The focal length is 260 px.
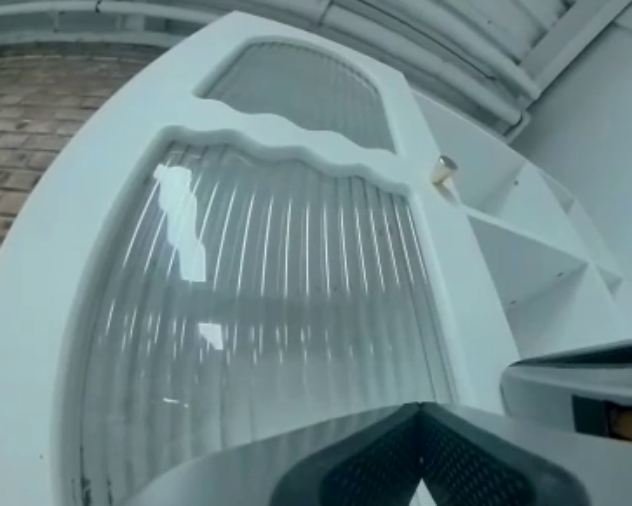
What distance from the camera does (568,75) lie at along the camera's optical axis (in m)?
0.79

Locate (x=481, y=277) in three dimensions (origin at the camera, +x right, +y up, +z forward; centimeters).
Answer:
(11.8, -1.7, 16.3)

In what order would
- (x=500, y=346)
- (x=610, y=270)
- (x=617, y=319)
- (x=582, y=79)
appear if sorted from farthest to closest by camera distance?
(x=582, y=79) → (x=610, y=270) → (x=617, y=319) → (x=500, y=346)

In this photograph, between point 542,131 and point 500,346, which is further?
point 542,131

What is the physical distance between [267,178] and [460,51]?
1151 mm

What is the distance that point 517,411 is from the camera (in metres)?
0.09

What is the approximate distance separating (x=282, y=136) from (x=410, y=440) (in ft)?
0.64

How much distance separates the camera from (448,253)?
16.9 centimetres

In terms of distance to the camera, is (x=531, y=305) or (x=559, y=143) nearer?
(x=531, y=305)

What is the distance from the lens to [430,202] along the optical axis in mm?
197

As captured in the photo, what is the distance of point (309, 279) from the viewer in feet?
0.51

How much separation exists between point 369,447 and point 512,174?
71.0 centimetres

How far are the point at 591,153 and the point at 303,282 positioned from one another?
133.0 cm

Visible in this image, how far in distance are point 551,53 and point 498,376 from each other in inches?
64.24

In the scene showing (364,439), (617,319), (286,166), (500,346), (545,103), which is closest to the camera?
(364,439)

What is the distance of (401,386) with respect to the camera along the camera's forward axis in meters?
0.13

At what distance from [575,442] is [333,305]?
0.13 meters

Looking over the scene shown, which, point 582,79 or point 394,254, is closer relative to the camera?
point 394,254

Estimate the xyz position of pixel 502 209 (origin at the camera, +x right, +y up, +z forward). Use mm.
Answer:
(466, 125, 556)

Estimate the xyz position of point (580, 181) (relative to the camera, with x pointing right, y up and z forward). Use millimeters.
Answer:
(1082, 349, 728)

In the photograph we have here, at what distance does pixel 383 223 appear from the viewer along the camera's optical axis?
0.18 meters

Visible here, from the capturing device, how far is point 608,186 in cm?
60.0

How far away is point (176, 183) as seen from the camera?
0.17 m
